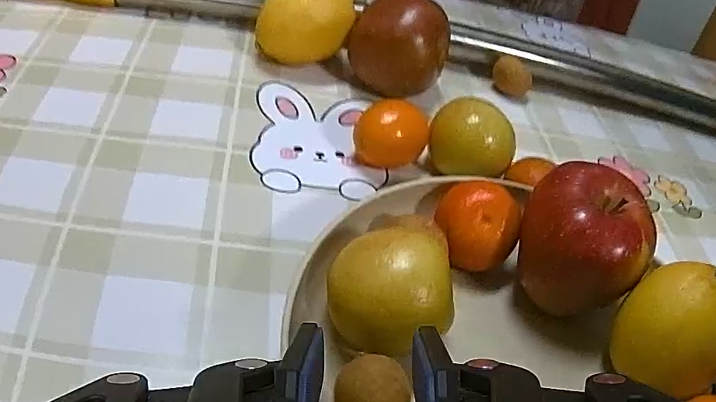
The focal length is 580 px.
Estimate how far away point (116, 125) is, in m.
0.271
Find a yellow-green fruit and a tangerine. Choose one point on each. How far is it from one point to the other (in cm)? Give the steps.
Yellow-green fruit: pixel (390, 283), depth ≈ 18.0 cm
Tangerine: pixel (476, 216), depth ≈ 23.1 cm
Difference in the image plane ≈ 4.2 cm
Depth difference = 23.1 - 18.0 = 5.1 cm
Straight-line distance = √(difference in the image plane² + depth difference²) = √(4.2² + 5.1²) = 6.6 cm
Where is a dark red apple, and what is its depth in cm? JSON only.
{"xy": [589, 230], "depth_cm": 20.8}
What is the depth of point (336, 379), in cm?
17.2
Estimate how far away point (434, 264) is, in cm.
18.8
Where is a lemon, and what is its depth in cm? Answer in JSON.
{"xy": [675, 328], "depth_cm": 18.9}
